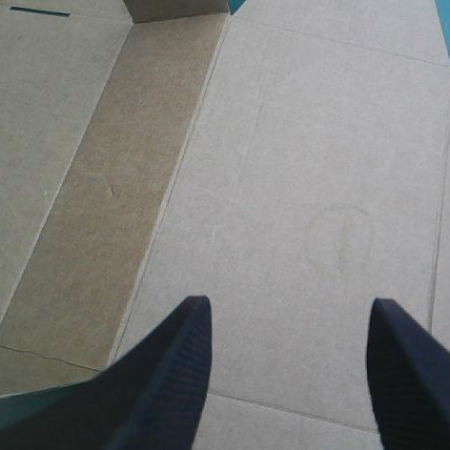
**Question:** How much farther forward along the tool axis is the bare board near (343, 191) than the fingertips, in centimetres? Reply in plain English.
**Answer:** The gripper's remaining advance to be level with the bare board near (343, 191) is 21.4 centimetres.

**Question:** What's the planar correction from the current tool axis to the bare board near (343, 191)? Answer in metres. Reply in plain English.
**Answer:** To line the gripper up with the bare board near (343, 191) in its own frame, it should move 0.040 metres to the right and 0.035 metres down.

